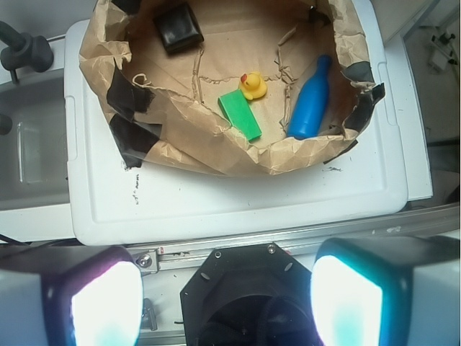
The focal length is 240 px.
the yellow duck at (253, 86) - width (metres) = 0.028
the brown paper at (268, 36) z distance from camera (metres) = 0.292
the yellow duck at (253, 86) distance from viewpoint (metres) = 0.271
